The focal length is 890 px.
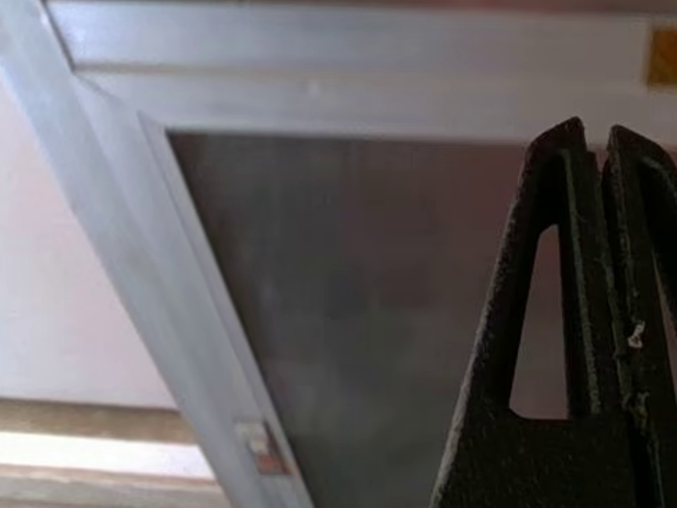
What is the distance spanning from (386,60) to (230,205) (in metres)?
0.14

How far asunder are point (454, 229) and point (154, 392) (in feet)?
2.48

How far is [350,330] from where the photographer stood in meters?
0.59

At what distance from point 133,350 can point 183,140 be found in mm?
658

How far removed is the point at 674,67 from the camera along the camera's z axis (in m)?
0.37

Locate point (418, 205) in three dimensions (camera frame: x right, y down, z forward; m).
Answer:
(0.044, -0.026, 0.483)

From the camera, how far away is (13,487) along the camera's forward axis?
4.449 feet

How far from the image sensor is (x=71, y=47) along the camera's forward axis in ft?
1.47

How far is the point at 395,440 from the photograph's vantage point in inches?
27.37

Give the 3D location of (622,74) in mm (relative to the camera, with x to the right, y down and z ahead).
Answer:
(127, -80, 385)

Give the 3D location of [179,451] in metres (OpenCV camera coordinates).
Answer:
(-0.190, 0.245, 1.211)

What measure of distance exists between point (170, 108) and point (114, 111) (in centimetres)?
3.0

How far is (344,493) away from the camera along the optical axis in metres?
0.78

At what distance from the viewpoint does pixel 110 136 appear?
489mm

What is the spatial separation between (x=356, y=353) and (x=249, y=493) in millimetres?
241

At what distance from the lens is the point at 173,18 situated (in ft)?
1.38

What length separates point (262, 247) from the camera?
53.8cm
